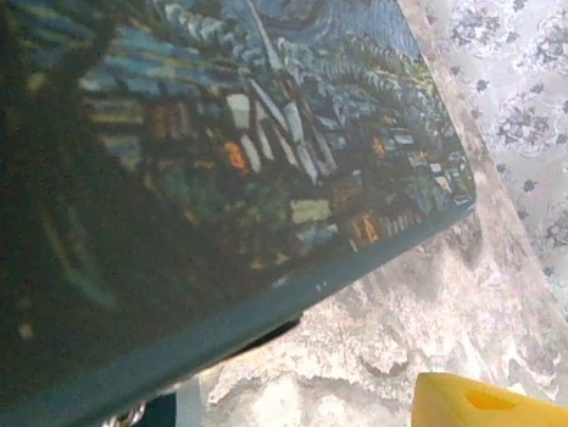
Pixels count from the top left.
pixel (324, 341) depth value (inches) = 7.5
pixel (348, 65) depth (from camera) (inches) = 3.4
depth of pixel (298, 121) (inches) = 2.6
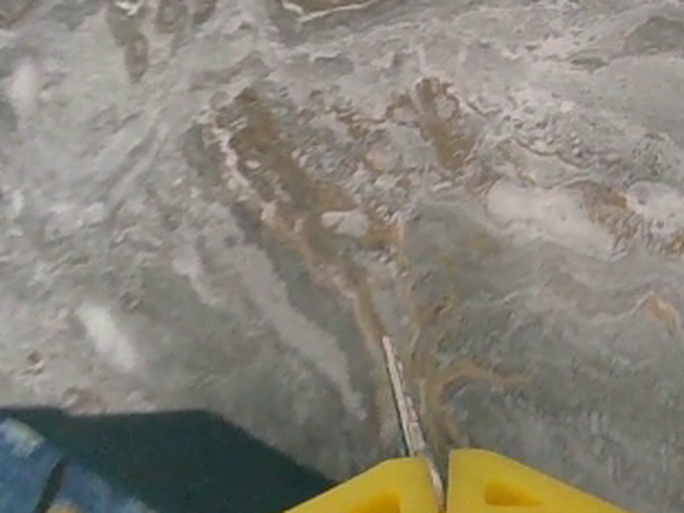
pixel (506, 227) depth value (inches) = 9.4
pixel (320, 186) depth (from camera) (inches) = 10.7
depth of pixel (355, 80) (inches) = 10.7
